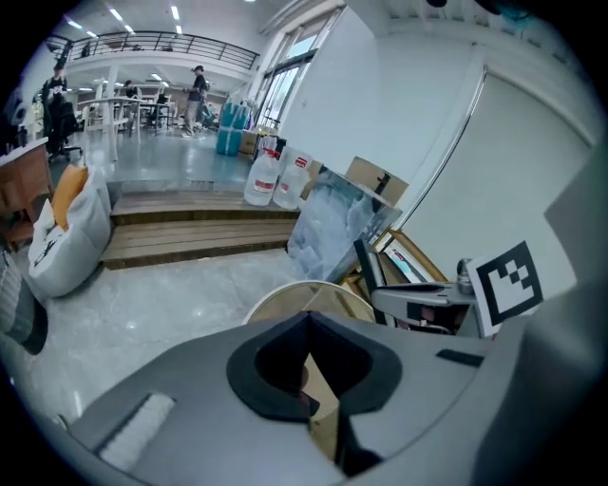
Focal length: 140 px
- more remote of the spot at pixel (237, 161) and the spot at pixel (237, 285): spot at pixel (237, 161)
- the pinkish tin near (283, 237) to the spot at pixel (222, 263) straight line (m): No pinkish tin in this image
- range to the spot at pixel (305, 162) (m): 1.4
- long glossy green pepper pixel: Not in the image
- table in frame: True
